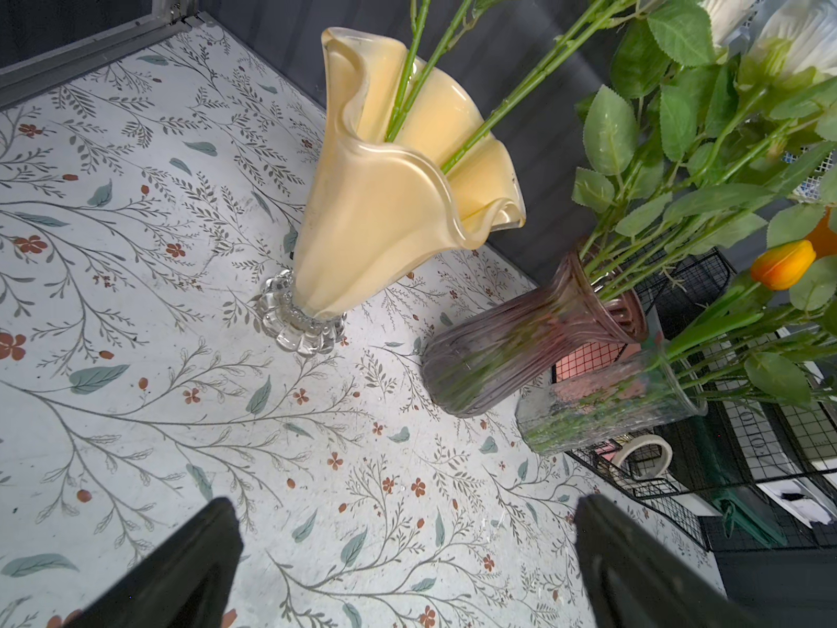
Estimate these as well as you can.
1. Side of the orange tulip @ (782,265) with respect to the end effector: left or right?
right
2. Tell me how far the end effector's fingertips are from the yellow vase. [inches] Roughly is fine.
6
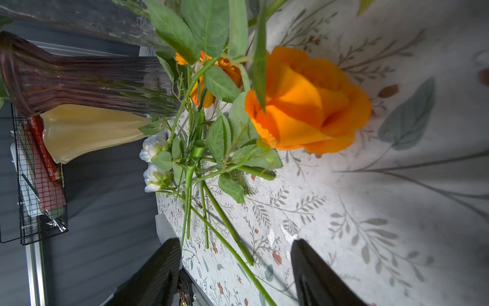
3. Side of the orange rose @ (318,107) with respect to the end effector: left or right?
right
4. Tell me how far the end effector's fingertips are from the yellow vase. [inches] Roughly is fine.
17
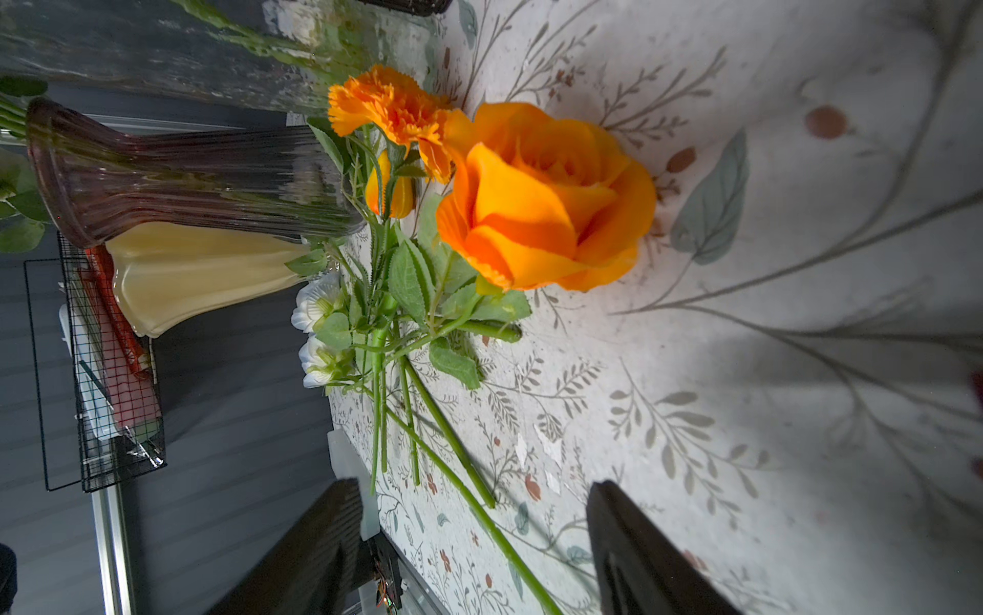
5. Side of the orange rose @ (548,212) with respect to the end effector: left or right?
right
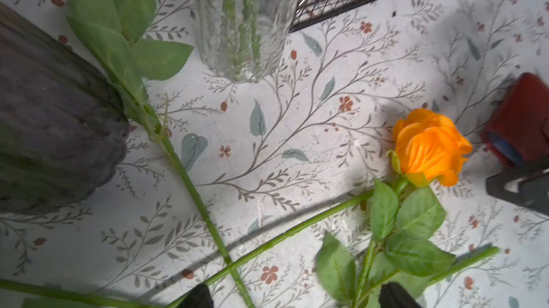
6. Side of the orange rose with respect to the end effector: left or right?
right
